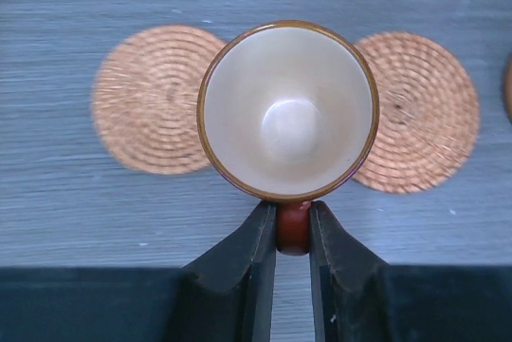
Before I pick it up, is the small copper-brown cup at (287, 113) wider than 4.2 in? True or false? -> False.
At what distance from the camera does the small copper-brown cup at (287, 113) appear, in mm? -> 142 mm.
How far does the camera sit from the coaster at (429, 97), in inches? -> 9.5 in.
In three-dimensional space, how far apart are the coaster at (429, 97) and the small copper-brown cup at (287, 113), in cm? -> 13.6 cm.
